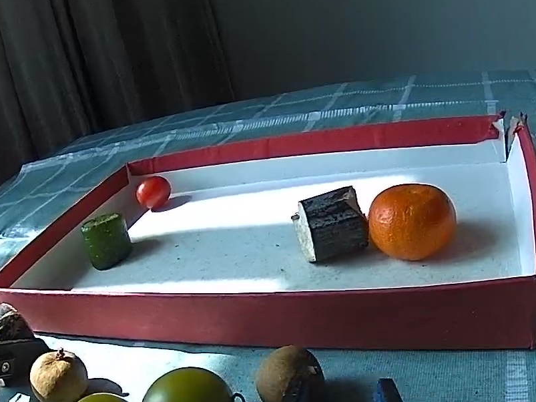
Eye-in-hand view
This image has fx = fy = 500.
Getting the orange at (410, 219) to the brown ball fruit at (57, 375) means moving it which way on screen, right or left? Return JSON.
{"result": "left"}
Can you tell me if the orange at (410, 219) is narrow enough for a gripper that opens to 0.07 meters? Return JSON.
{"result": true}
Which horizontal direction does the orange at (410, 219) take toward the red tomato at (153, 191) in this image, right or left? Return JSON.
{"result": "left"}
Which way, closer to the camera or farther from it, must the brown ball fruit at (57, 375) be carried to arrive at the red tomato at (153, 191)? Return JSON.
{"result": "farther"}
